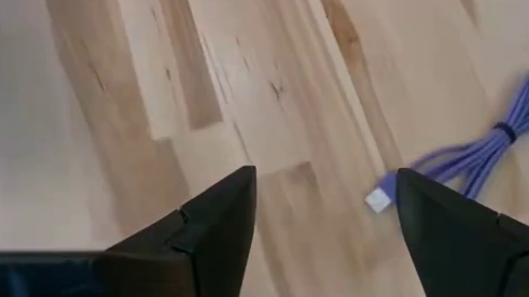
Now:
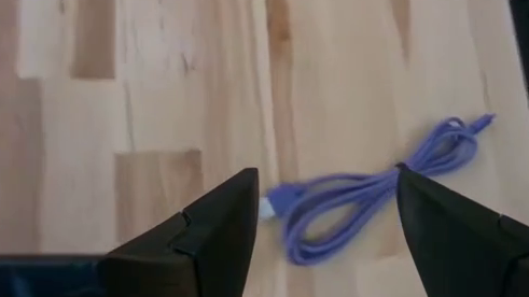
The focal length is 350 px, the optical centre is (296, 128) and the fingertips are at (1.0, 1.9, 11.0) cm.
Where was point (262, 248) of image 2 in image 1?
[388, 235]
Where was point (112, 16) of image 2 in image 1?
[206, 69]
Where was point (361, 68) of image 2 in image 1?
[432, 45]
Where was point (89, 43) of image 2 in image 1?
[196, 97]
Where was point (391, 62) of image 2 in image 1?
[460, 30]
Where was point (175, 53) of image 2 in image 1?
[263, 83]
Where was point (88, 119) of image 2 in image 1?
[214, 160]
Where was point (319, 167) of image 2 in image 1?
[419, 148]
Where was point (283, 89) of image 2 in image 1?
[365, 86]
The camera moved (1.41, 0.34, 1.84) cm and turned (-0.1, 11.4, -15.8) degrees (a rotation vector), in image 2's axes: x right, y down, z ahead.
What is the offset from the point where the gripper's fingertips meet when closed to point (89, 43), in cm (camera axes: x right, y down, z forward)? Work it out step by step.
Same point in image 1: (196, 97)
Lens distortion: small
With the camera's turn undone = (196, 97) rotated by (0.1, -11.4, 15.8) degrees = (130, 56)
Disparity in x = 130 - 89 = 41 px
Pixels from centre = 130 - 296 = -166 px
Depth = (focal length * move right - pixels from centre * move ahead) / disparity = (350 * 1.41 - (-166) * 1.84) / 41 = (493.5 - (-305.44)) / 41 = 798.94 / 41 = 19.5 cm
Right of the camera = (x - centre x) * depth / focal length = (89 - 296) * 19.5 / 350 = -11.5 cm
Down from the camera = (y - centre y) * depth / focal length = (43 - 128) * 19.5 / 350 = -4.7 cm
From the fingertips = (right, down, depth) - fingertips = (-11.5, -4.7, 19.5) - (1.0, 1.9, 11.0) = (-12.5, -6.6, 8.5) cm
If I closed now, would that point be between the fingertips? no
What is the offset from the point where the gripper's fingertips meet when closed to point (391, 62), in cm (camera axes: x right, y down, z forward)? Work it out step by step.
Same point in image 1: (460, 30)
Lens distortion: small, but there's too little parallax to triangulate reliably
Estimated depth: about 26.0 cm
Right of the camera = (x - centre x) * depth / focal length = (391 - 296) * 26.0 / 350 = 7.1 cm
Down from the camera = (y - centre y) * depth / focal length = (62 - 128) * 26.0 / 350 = -4.9 cm
From the fingertips = (right, down, depth) - fingertips = (7.1, -4.9, 26.0) - (1.0, 1.9, 11.0) = (6.1, -6.8, 15.0) cm
If I closed now, would that point be between the fingertips? no
